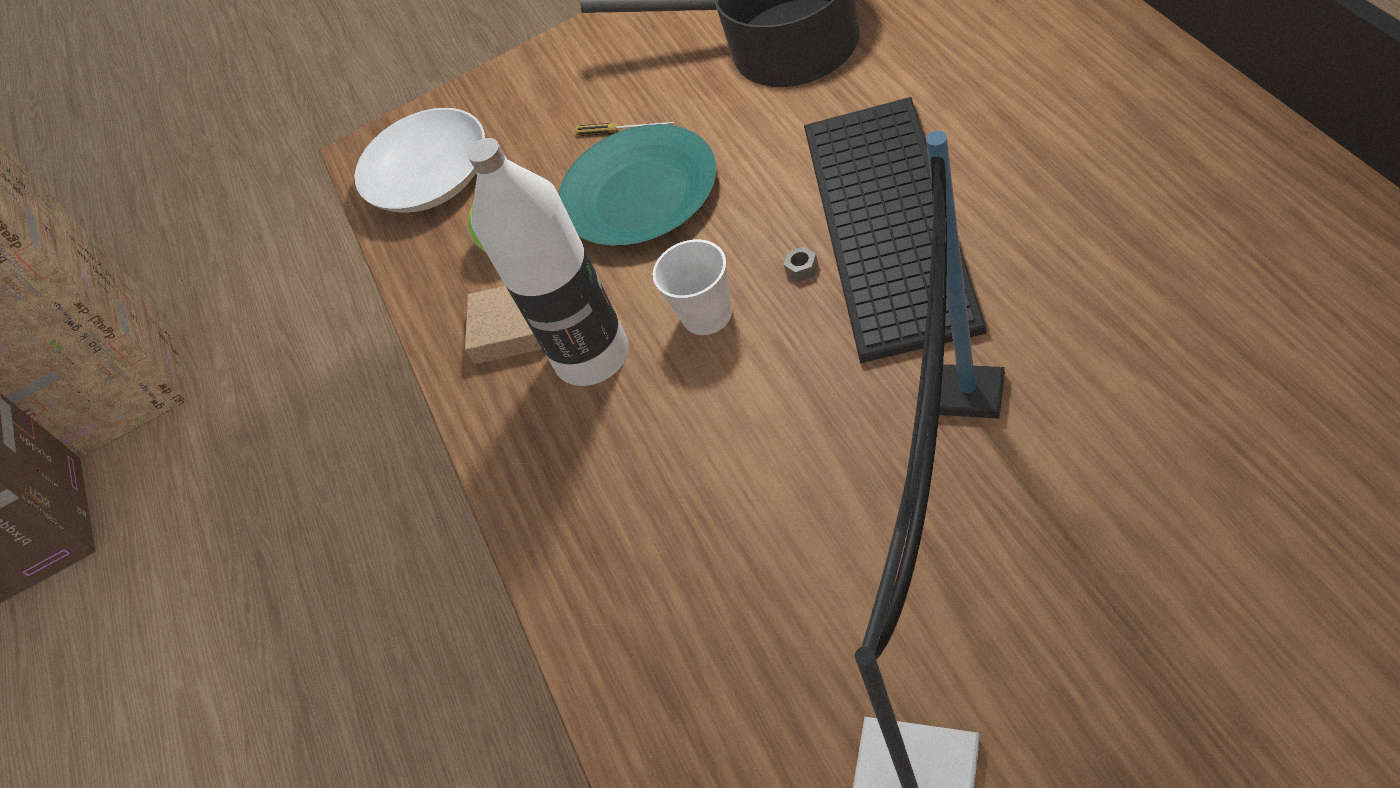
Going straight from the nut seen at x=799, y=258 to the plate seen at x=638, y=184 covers 0.25 meters.
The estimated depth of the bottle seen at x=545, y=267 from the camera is 1.18 meters.
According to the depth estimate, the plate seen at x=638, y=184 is 1.48 meters from the camera.
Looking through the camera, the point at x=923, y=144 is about 1.39 meters away.
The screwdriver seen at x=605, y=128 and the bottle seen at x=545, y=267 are 0.43 meters apart.
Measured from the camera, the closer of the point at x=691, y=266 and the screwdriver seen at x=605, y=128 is the point at x=691, y=266.
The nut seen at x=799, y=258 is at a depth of 1.35 meters.
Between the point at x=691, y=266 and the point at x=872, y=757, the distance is 0.56 meters.
